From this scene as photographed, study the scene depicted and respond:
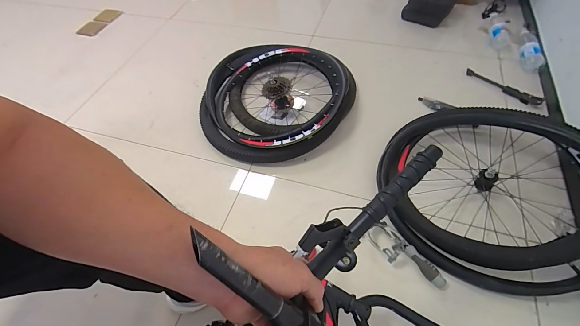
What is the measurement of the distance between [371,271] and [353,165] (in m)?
0.308

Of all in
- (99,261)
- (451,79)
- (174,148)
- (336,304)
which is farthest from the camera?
(451,79)

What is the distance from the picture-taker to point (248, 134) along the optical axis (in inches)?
38.97

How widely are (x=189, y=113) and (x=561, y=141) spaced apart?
3.771ft

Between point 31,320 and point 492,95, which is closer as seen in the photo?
point 31,320

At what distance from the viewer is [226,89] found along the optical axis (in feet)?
3.592

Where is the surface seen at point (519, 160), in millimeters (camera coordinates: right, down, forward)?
(647, -7, 788)

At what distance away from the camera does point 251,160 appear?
0.903 metres

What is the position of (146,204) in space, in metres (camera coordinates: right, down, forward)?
(-0.135, 0.039, 0.263)

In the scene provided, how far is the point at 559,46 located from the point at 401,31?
617 millimetres

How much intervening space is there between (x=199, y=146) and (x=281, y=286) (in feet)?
2.635

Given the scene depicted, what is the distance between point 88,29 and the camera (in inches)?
59.05

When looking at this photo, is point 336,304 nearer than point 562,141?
Yes

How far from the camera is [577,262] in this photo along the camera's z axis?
1.939ft

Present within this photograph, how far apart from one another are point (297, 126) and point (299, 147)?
103 millimetres

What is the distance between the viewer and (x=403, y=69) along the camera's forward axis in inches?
47.34

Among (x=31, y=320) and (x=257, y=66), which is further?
(x=257, y=66)

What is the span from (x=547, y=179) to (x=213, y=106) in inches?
41.27

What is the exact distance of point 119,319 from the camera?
2.638ft

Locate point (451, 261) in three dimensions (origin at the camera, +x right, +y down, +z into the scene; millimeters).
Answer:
(397, 243, 686)

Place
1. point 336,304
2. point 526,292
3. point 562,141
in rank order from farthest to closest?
1. point 562,141
2. point 526,292
3. point 336,304

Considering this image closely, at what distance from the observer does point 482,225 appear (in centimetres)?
74.8

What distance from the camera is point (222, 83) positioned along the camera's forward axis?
3.627 ft
